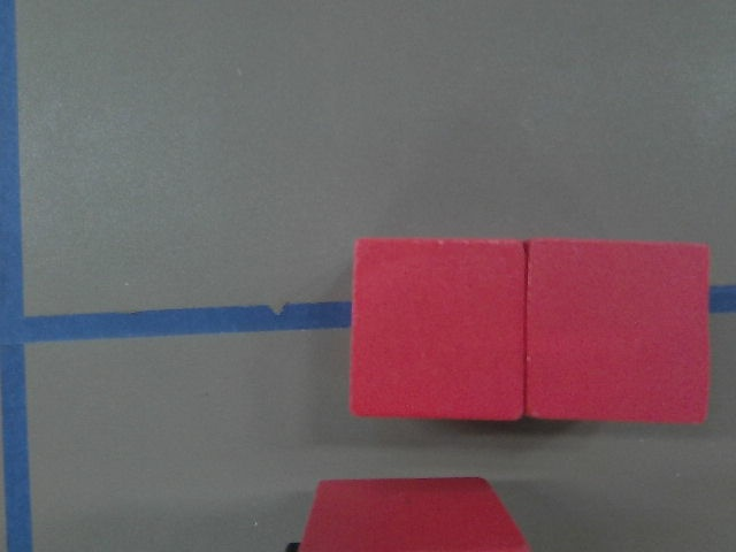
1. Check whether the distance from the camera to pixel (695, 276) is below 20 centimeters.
Yep
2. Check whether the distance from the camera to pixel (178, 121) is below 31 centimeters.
Yep
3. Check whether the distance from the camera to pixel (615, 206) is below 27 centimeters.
Yep
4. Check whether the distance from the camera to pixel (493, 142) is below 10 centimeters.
Nope
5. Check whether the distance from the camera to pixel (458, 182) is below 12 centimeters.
Nope
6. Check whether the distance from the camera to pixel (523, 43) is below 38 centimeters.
Yep
